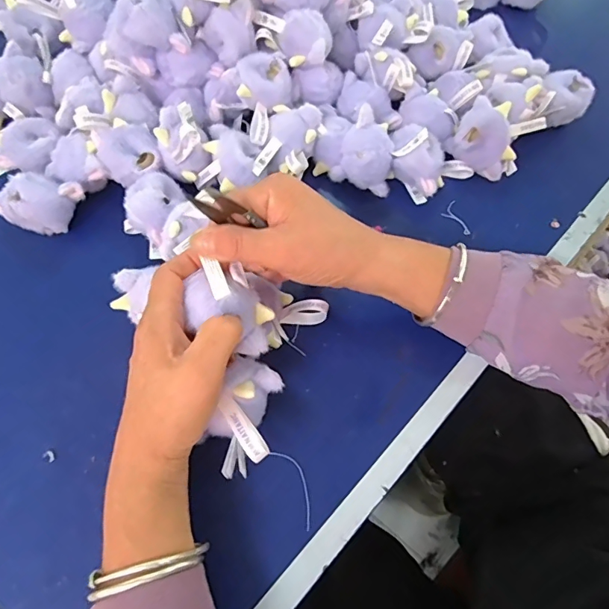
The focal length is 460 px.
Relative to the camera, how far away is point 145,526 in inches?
10.38

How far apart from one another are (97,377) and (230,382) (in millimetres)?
128

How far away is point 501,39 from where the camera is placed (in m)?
0.49

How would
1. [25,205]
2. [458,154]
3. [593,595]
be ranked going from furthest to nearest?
[458,154]
[25,205]
[593,595]

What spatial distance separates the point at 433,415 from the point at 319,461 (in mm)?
95

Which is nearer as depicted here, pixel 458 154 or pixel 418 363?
pixel 418 363

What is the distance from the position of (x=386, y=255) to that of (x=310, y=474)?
16.7 centimetres

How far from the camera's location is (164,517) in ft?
0.89

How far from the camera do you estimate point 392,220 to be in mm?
429

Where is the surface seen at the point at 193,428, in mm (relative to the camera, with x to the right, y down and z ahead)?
(-66, 74, 277)

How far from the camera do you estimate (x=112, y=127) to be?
411 millimetres

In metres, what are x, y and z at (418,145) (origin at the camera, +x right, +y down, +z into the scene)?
(0.103, -0.143, 0.406)

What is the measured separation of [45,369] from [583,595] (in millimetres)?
430

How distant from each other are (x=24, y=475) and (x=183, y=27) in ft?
1.29

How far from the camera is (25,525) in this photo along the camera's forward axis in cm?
32.5

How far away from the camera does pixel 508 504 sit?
1.436ft

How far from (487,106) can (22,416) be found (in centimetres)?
47.7

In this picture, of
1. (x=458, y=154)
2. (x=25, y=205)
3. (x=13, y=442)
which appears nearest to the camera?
(x=13, y=442)

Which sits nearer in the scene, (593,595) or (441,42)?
(593,595)

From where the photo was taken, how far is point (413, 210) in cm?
43.3

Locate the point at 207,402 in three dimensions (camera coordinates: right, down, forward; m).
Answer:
(-0.058, 0.058, 0.276)

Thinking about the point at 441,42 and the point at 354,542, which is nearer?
the point at 354,542

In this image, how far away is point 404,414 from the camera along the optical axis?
13.84 inches
